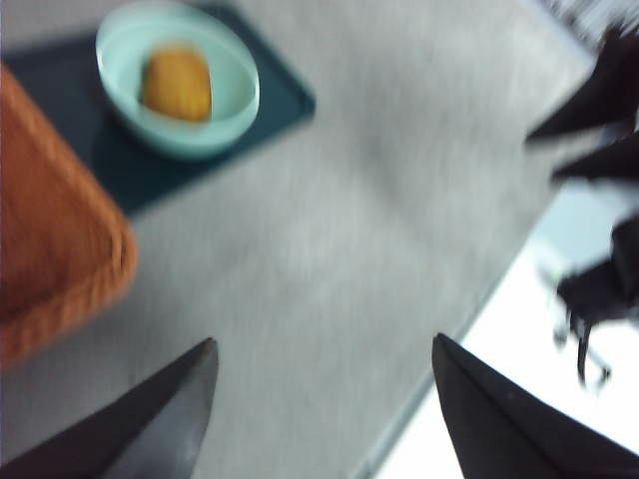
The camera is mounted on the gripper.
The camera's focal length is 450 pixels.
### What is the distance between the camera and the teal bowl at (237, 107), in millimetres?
394 millimetres

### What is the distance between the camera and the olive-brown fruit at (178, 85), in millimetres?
356 millimetres

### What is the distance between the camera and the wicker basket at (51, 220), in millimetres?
292 millimetres

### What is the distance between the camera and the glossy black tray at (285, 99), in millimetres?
464 millimetres

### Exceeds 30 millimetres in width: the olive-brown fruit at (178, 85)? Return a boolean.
True

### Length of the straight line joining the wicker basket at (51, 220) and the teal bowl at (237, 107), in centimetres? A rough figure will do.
18 centimetres

